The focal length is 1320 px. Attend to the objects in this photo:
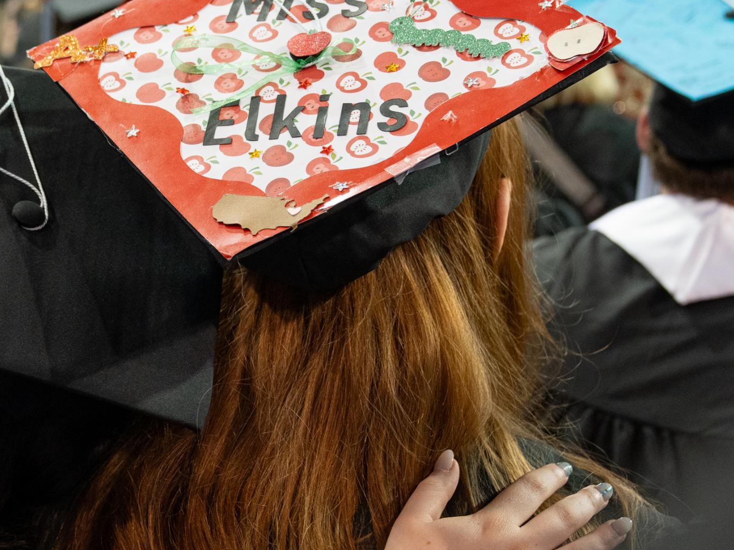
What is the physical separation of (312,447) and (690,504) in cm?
130

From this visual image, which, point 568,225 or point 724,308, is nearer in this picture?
point 724,308

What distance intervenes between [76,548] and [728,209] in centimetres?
163

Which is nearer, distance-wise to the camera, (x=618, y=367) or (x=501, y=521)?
(x=501, y=521)

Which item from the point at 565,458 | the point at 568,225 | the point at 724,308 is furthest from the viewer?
the point at 568,225

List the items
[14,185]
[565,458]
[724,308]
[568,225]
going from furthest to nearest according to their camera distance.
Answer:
[568,225]
[724,308]
[565,458]
[14,185]

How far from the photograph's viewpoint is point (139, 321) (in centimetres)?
106

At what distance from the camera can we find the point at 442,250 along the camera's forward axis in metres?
1.18

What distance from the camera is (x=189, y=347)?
3.51 feet

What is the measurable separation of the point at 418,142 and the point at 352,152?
0.05 meters

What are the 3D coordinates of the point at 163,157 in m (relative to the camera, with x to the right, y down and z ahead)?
(-0.16, -0.09, 1.03)

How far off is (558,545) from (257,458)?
0.27 metres

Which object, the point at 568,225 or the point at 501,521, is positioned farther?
the point at 568,225

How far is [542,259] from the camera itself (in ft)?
8.49

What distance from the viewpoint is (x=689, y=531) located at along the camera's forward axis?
0.87 m

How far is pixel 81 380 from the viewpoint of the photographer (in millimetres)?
1041

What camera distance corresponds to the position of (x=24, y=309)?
105 cm

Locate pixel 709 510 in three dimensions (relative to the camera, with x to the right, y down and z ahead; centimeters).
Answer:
(21, 15, 87)

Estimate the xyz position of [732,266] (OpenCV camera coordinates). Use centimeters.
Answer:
(61, -1, 238)

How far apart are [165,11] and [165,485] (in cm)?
41

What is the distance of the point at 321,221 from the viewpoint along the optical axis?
105 centimetres

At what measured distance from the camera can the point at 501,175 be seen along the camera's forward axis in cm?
126

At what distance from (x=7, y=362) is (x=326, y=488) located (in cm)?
29
